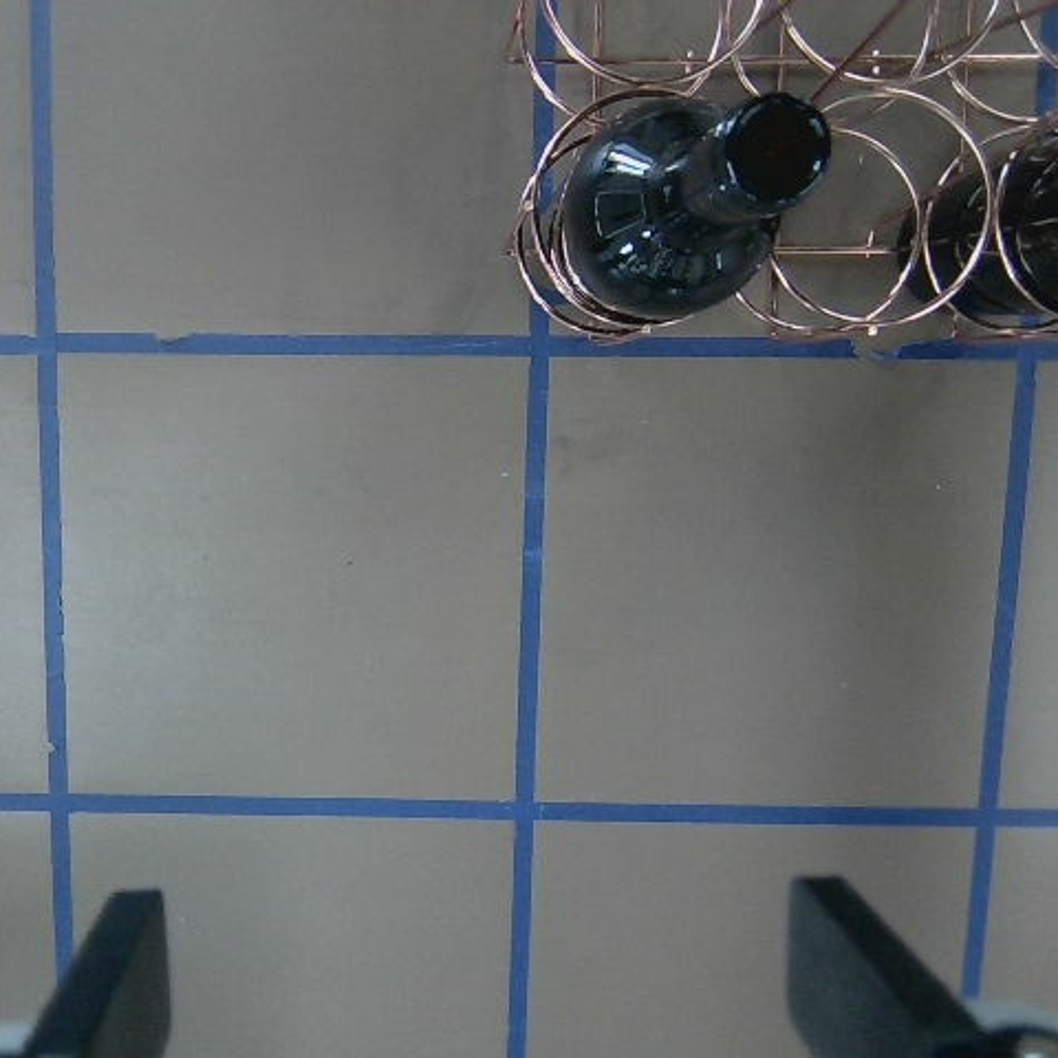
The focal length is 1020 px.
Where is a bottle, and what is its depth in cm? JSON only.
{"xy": [677, 192], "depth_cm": 28.8}
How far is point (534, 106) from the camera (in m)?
0.488
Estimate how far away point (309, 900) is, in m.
0.543
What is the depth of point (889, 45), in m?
0.480
